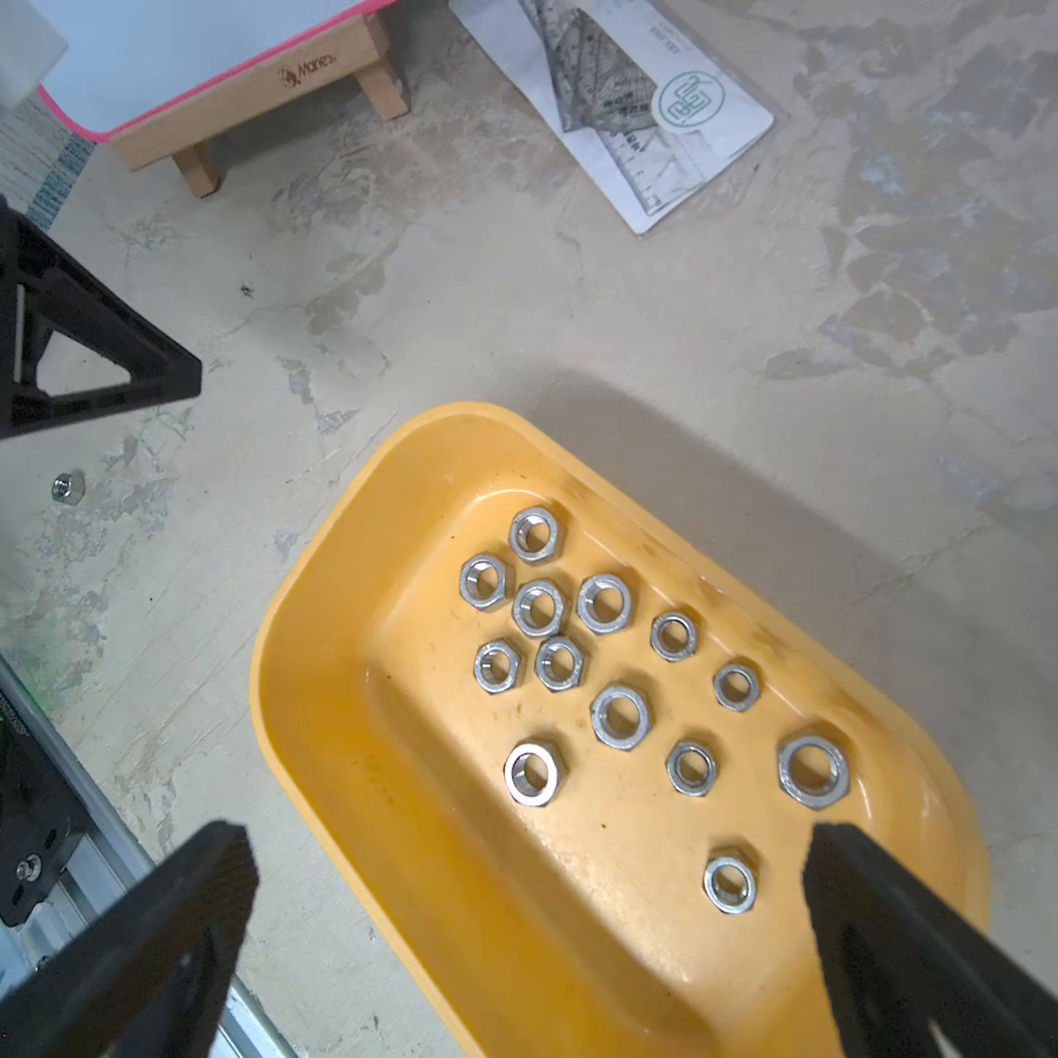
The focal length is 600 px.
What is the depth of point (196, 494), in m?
0.38
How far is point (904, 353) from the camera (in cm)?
24.8
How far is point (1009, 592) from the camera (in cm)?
21.9
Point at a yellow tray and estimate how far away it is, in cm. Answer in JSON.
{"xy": [547, 916], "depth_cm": 24.8}
